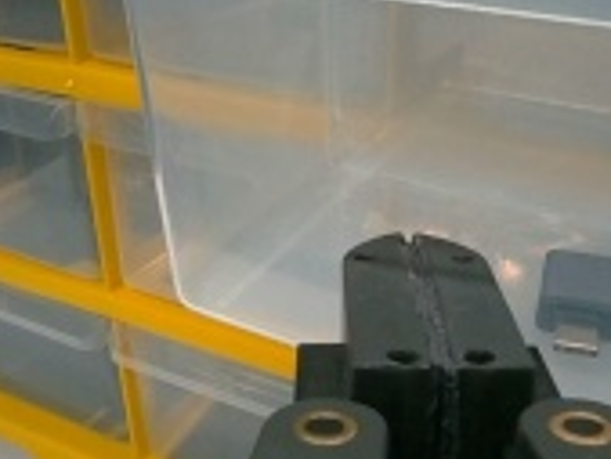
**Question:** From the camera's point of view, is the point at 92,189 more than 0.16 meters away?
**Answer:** Yes.

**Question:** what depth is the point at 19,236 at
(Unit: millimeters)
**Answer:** It's 347 millimeters away.

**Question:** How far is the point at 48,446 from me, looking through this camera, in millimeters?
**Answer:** 387 millimeters.

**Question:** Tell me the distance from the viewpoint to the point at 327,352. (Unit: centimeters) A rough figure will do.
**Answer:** It's 10 centimeters away.

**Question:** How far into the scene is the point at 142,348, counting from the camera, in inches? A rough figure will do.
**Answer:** The camera is 13 inches from the point at 142,348.

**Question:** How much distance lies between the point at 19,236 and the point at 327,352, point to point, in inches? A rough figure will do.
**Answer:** I get 11 inches.

